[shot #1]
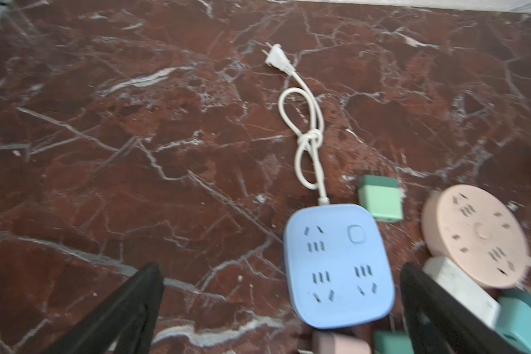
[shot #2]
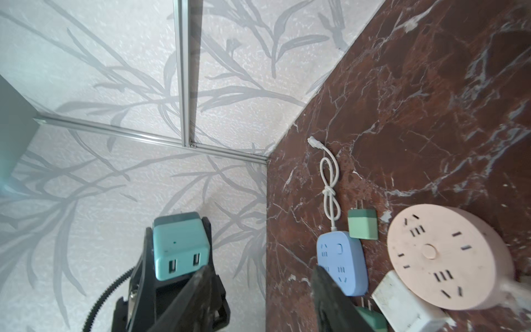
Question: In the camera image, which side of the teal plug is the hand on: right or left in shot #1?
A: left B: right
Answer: A

